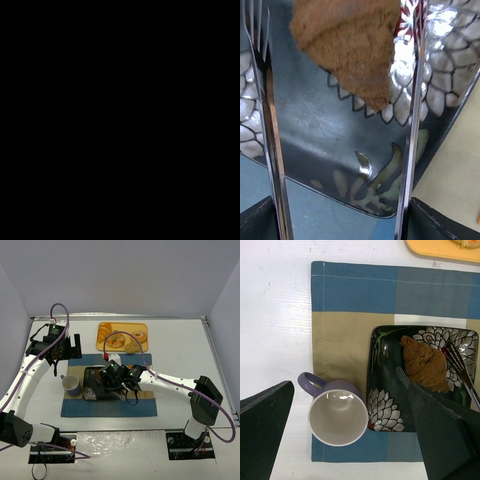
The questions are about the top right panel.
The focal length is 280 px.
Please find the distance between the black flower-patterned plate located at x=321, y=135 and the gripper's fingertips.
Around 0.091 m to the black flower-patterned plate located at x=321, y=135.
